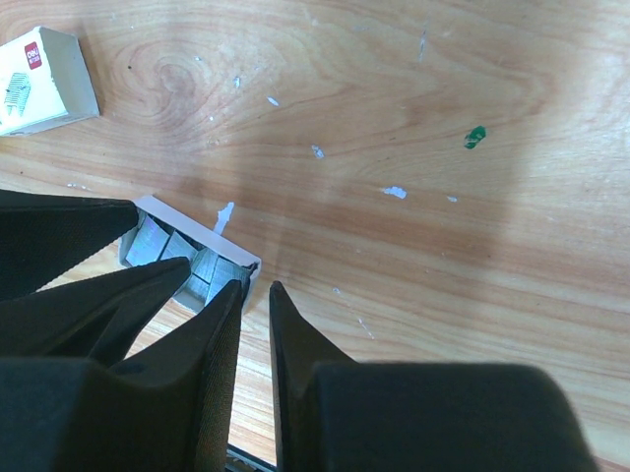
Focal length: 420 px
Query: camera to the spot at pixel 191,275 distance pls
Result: Roughly 157 mm.
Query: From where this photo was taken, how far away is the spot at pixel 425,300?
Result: Approximately 134 mm.
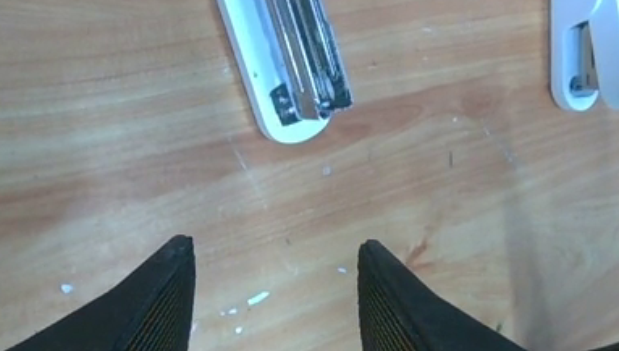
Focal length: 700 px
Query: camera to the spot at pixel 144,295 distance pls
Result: Roughly 108 mm.
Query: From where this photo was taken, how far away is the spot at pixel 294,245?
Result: Approximately 264 mm.
